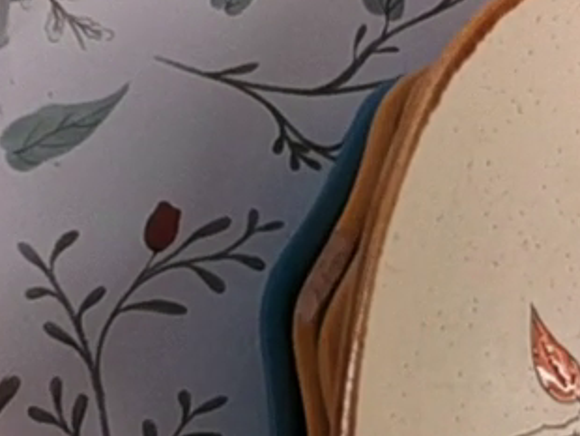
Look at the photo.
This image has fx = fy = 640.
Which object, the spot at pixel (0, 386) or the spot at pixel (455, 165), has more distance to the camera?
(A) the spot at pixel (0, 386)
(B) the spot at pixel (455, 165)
(A) the spot at pixel (0, 386)
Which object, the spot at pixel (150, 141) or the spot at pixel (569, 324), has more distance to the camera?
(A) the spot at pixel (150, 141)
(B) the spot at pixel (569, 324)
(A) the spot at pixel (150, 141)
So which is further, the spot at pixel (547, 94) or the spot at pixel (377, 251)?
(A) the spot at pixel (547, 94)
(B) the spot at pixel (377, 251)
(A) the spot at pixel (547, 94)
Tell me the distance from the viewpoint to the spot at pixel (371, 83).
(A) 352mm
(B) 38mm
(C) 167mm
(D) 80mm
(C) 167mm
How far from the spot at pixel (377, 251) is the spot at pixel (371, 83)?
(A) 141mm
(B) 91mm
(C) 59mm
(B) 91mm
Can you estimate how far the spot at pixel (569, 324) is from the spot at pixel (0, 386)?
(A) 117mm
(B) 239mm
(A) 117mm
